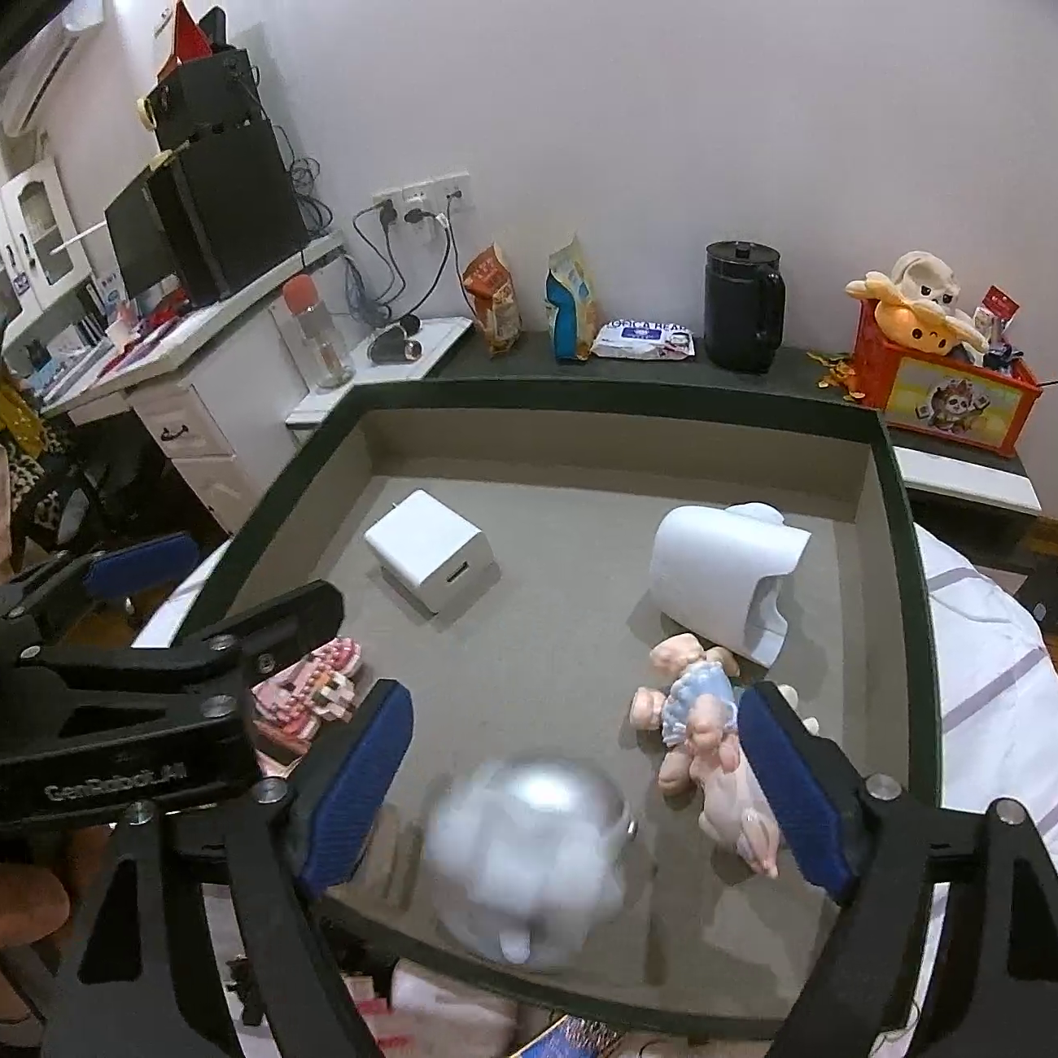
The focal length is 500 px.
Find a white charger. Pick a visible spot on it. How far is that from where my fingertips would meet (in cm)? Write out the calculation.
Where the fingertips would meet: pixel (576, 697), depth: about 12.9 cm
White charger: pixel (426, 545), depth: about 21.8 cm
Ahead = object depth - fingertip depth = 21.8 - 12.9 = 8.9 cm
Right of the fingertips: about -6.6 cm
Down from the fingertips: about -4.2 cm
Straight-line distance = sqrt(ahead^2 + right^2 + down^2) = sqrt(8.9^2 + (-6.6)^2 + (-4.2)^2) = 11.8 cm
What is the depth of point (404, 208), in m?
0.86
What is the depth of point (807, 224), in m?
0.70
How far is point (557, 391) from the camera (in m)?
0.24
